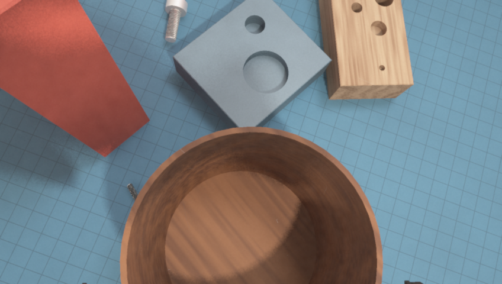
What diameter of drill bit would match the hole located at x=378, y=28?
12 mm

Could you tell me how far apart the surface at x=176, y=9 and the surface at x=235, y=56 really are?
60 mm

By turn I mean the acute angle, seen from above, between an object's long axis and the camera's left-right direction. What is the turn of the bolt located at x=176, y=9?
83 degrees

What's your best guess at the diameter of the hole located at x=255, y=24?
14 mm

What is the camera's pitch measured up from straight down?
14 degrees

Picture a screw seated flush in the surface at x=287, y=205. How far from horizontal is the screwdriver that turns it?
90 degrees

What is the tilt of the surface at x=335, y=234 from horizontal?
87 degrees

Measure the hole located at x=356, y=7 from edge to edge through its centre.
8 mm

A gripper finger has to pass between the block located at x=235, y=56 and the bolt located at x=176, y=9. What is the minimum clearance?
15 mm

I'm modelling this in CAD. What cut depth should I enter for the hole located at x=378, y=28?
7 mm

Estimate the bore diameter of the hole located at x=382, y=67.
4 mm

